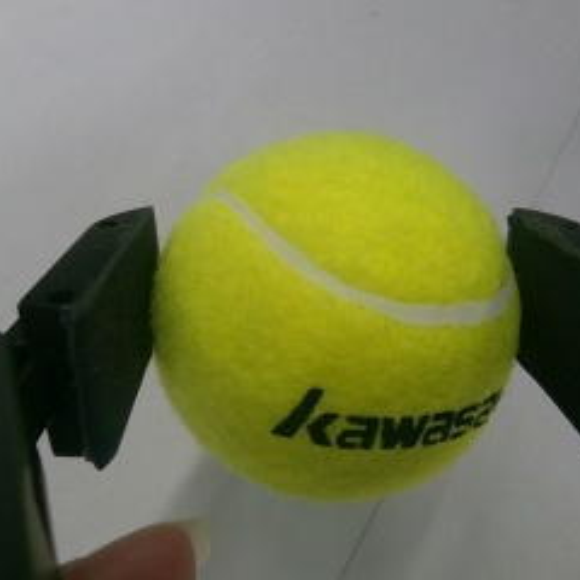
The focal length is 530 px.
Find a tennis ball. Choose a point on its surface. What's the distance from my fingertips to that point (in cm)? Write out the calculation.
Where the fingertips would meet: pixel (320, 267), depth ~ 10.8 cm
Tennis ball: pixel (334, 317), depth ~ 6.4 cm
Forward = object depth - fingertip depth = 6.4 - 10.8 = -4.4 cm
Right of the fingertips ~ 0.0 cm
Down from the fingertips ~ 0.8 cm
Distance = sqrt(forward**2 + right**2 + down**2) = sqrt((-4.4)**2 + 0.0**2 + 0.8**2) = 4.5 cm
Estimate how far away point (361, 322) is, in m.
0.063
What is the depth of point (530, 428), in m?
0.174
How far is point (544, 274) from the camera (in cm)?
9.2
